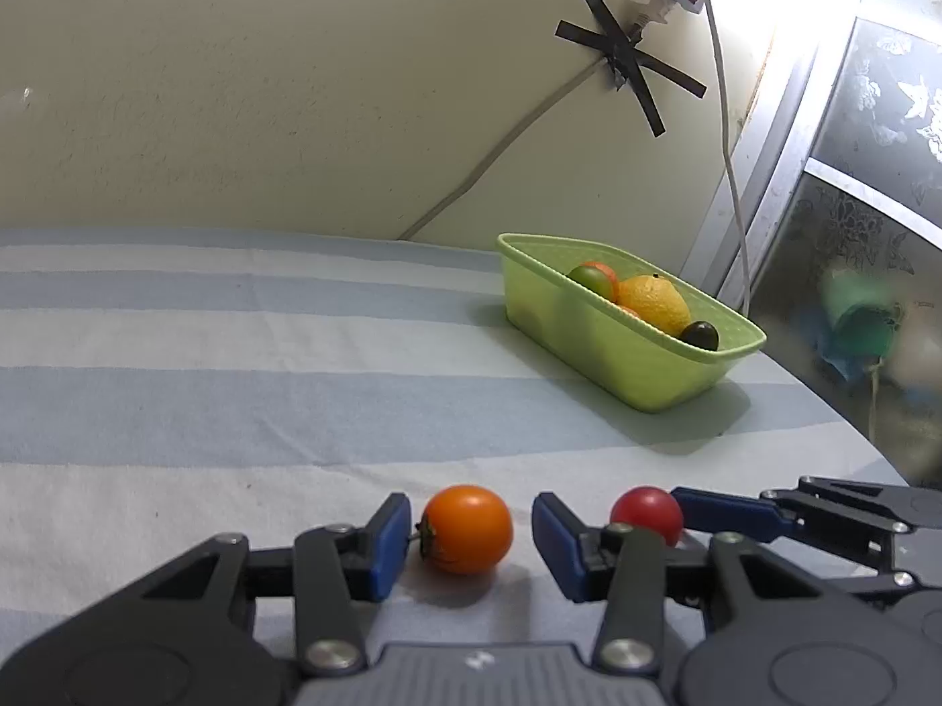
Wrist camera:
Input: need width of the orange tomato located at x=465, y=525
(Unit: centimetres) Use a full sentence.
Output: The physical width of the orange tomato located at x=465, y=525 comes out to 2.9 centimetres.
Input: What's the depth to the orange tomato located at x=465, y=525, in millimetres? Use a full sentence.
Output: Relative to the camera, the orange tomato located at x=465, y=525 sits at a depth of 144 millimetres.
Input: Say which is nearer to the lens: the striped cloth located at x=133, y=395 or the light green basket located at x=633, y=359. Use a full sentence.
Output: Of the striped cloth located at x=133, y=395 and the light green basket located at x=633, y=359, nearest the camera position is the striped cloth.
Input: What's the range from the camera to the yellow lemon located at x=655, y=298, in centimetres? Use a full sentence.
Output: Measured from the camera, the yellow lemon located at x=655, y=298 is 30.4 centimetres away.
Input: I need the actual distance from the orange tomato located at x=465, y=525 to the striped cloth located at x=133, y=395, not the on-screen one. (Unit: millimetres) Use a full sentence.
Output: The orange tomato located at x=465, y=525 and the striped cloth located at x=133, y=395 are 146 millimetres apart.
